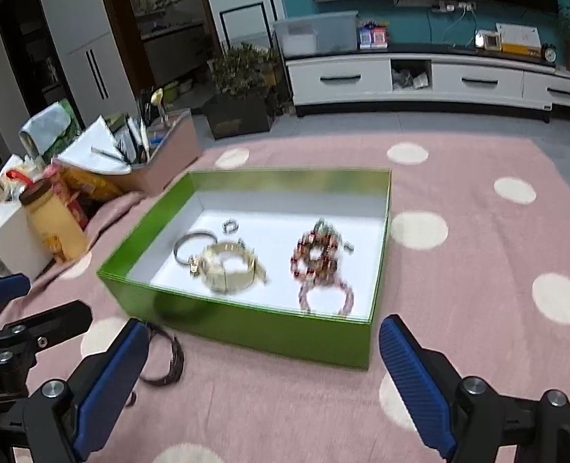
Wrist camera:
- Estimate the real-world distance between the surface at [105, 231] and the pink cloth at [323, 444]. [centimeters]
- 47.5 centimeters
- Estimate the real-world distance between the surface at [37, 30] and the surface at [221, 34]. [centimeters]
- 309.3 centimeters
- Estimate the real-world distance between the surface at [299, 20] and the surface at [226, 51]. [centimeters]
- 57.7 centimeters
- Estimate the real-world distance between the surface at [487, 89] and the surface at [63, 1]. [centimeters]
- 337.3 centimeters
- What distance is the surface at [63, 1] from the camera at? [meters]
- 1.818 meters
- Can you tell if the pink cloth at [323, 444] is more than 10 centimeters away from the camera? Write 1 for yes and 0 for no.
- 1
